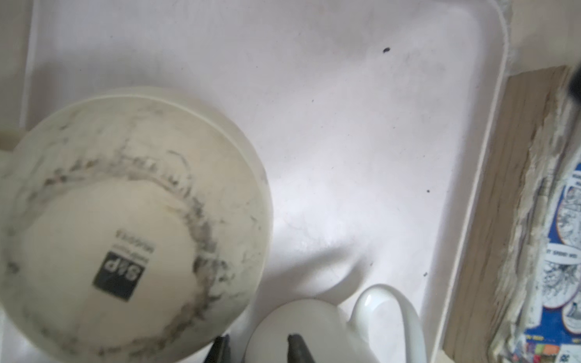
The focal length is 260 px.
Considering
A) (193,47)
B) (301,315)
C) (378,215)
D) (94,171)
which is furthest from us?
(378,215)

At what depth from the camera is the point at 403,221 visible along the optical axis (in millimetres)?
193

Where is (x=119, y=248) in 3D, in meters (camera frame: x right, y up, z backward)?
(-0.046, -0.017, -0.066)

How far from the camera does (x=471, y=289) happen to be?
20.4 centimetres

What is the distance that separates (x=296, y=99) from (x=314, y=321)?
0.13 meters

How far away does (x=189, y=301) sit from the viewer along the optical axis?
0.07 meters

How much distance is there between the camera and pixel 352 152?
0.18 meters

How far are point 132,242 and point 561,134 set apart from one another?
9.27 inches

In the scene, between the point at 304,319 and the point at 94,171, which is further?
the point at 304,319

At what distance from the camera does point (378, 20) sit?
0.17 meters

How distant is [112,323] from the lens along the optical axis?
67 mm

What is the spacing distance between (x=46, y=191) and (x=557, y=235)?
0.27 metres

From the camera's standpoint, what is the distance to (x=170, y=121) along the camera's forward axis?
72 millimetres

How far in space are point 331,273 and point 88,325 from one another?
145 mm

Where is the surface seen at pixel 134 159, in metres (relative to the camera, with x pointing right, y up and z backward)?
(-0.042, 0.005, -0.066)

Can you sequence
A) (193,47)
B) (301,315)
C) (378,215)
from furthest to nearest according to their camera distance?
(378,215), (301,315), (193,47)

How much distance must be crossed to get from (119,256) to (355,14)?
17.5cm

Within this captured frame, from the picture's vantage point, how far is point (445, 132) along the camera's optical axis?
0.19 metres

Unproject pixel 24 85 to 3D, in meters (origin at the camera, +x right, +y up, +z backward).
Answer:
(-0.144, 0.049, -0.124)

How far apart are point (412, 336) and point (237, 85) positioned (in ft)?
0.51

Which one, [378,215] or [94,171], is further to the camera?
[378,215]

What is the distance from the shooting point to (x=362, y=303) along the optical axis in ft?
0.57
